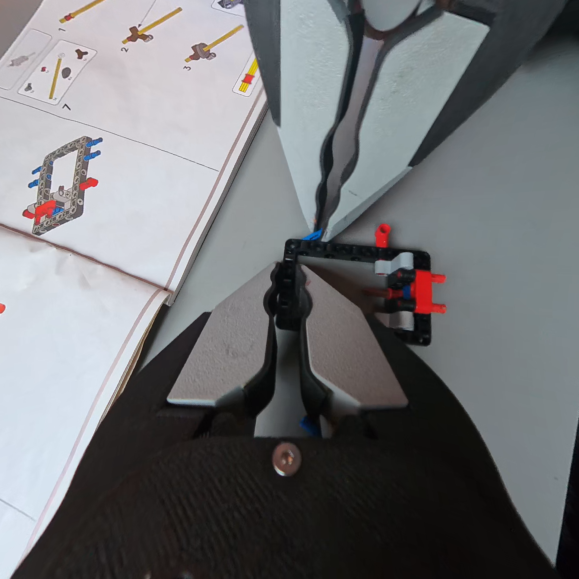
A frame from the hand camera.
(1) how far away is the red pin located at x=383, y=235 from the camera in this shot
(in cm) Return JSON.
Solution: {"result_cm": 15.2}
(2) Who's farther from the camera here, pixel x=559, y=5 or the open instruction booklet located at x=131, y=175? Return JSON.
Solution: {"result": "open instruction booklet located at x=131, y=175"}
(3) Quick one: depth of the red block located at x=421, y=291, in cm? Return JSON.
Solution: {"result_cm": 12.9}
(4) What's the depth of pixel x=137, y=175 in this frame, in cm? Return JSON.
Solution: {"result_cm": 16.0}
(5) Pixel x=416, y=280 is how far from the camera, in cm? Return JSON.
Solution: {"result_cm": 13.1}
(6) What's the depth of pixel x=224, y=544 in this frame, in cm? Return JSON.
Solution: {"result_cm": 4.0}
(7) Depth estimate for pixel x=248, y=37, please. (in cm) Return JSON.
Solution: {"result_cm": 18.6}
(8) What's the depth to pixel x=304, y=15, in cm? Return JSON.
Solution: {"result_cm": 7.8}
